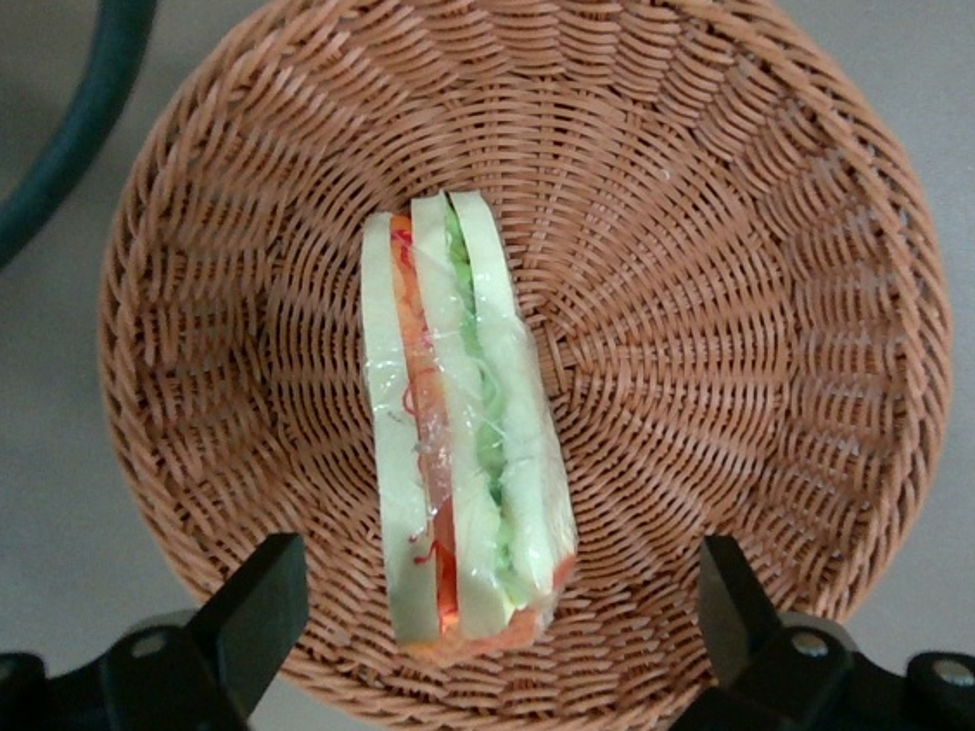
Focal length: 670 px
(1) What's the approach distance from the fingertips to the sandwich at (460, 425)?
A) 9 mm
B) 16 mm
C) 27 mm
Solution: C
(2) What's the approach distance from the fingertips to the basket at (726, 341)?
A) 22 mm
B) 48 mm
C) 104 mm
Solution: C
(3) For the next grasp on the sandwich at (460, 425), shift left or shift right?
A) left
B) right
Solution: A
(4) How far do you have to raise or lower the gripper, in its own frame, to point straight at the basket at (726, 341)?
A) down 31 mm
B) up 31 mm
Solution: B
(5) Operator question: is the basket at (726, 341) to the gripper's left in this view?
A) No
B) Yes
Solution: A
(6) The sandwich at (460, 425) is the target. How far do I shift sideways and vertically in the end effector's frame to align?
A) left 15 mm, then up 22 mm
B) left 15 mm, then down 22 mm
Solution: A
